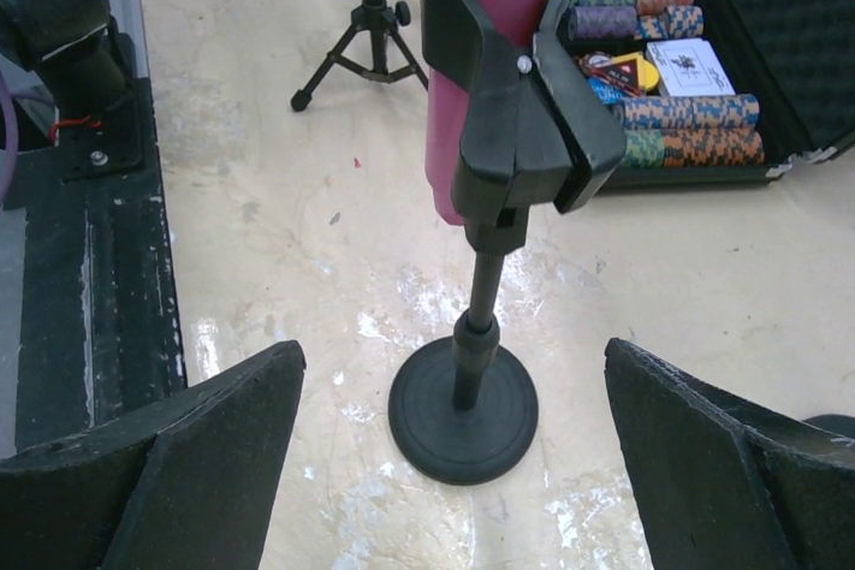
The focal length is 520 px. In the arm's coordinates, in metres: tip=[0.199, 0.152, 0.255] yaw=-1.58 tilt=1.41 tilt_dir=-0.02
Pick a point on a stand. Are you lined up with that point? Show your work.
Stand: at (374, 19)
Spot straight below the gripper: (437, 528)
Gap right in the picture ≈ -0.067 m
Gap up in the picture ≈ 0.413 m
Picture right, in the arm's axes = (cos(yaw), sin(yaw)) = (cos(-1.58), sin(-1.58)) = (-0.009, -1.000)
Picture up, in the arm's axes = (-sin(yaw), cos(yaw)) = (1.000, -0.009)
Move = gap right · picture right + gap up · picture up = -0.067 · (-0.009, -1.000) + 0.413 · (1.000, -0.009) = (0.414, 0.063) m
New position = tip + move = (0.199, 0.152) + (0.414, 0.063) = (0.613, 0.215) m
Distance to move = √(0.414² + 0.063²) = 0.419 m
Lined up (within 0.02 m)? 0.419 ≥ 0.02, so no
